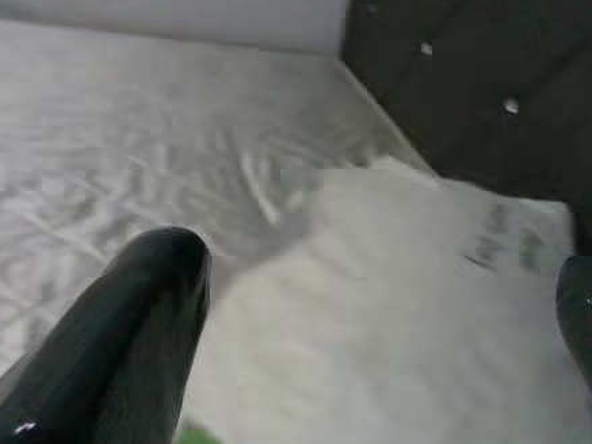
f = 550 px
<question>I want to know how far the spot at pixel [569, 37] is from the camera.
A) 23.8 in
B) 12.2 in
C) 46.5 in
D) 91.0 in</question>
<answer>A</answer>
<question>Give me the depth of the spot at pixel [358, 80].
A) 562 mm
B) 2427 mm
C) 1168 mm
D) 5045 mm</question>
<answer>C</answer>
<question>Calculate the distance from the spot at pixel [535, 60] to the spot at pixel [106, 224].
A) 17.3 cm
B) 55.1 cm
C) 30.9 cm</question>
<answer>B</answer>
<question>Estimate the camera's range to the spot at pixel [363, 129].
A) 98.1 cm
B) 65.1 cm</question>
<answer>A</answer>
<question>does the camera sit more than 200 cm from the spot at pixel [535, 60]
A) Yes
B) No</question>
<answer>B</answer>
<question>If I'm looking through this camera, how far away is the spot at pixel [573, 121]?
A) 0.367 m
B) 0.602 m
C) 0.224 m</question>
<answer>B</answer>
